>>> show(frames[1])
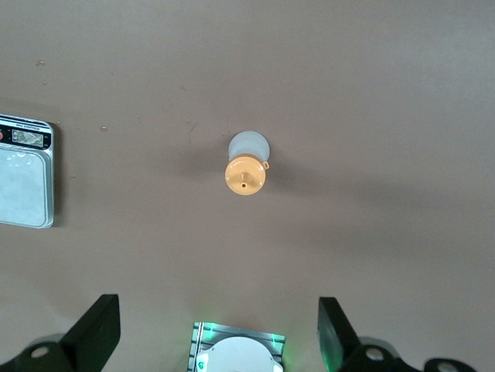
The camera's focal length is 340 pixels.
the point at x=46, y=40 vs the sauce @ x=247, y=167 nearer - the sauce @ x=247, y=167
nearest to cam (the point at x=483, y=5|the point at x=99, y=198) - the point at x=483, y=5
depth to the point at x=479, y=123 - 22.2 in
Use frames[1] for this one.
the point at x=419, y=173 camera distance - 23.4 in
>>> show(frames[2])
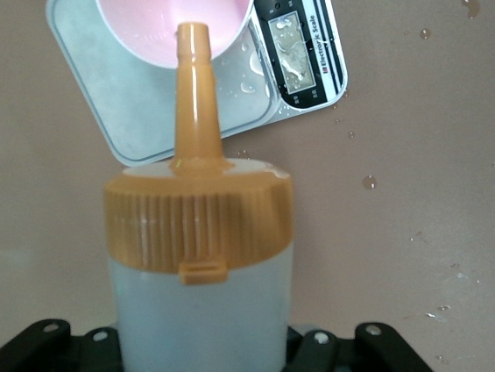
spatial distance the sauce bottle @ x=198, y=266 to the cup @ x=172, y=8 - 8.3 in
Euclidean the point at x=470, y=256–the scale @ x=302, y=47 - 9.5 in
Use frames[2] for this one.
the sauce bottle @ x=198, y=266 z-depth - 2.8 in
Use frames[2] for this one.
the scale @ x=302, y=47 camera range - 9.7 in
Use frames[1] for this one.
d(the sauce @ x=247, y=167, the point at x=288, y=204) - 8.1 in
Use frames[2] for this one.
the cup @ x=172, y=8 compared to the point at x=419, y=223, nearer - the cup @ x=172, y=8
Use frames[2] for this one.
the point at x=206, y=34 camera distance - 7.3 in
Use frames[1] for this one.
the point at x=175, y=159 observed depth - 23.8 in
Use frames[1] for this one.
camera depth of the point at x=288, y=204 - 24.5 in
